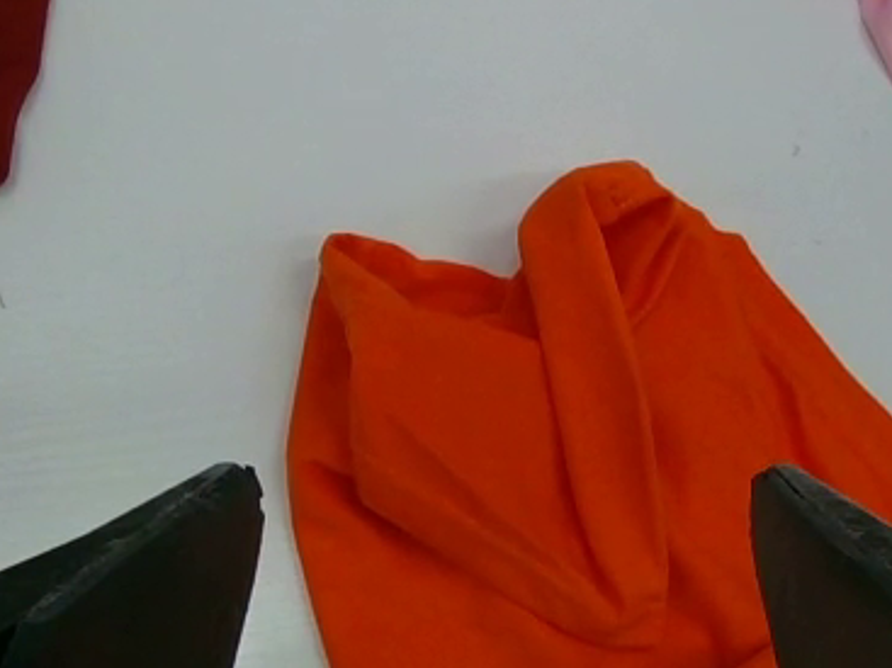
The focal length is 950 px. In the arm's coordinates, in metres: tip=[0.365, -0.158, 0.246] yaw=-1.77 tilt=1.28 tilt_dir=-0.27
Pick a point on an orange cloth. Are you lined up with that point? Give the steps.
Orange cloth: at (528, 453)
Where the gripper would land, going straight down: (377, 636)
Offset right in the picture ≈ 0.052 m
Offset up in the picture ≈ 0.068 m
Picture right, in the arm's axes = (cos(yaw), sin(yaw)) = (cos(-1.77), sin(-1.77)) = (-0.198, -0.980)
Picture up, in the arm's axes = (-sin(yaw), cos(yaw)) = (0.980, -0.198)
Move = offset right · picture right + offset up · picture up = 0.052 · (-0.198, -0.980) + 0.068 · (0.980, -0.198) = (0.056, -0.064) m
Target = tip + move = (0.365, -0.158) + (0.056, -0.064) = (0.421, -0.222) m
Length of the move = √(0.056² + (-0.064)²) = 0.085 m
Lined up (within 0.02 m)? 0.085 ≥ 0.02, so no
